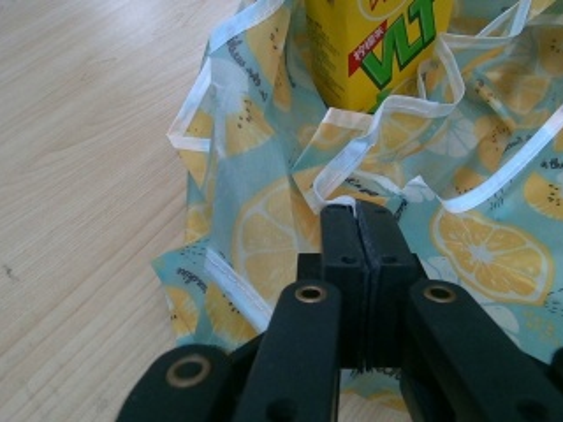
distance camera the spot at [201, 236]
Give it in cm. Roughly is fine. 21 cm.
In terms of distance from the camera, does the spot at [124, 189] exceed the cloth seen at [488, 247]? Yes.
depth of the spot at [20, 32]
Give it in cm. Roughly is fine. 37 cm.
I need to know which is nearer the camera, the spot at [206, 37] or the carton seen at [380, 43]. The carton seen at [380, 43].
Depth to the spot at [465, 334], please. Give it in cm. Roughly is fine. 6 cm.
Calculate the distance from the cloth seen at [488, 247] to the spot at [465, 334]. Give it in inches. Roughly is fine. 5 in.
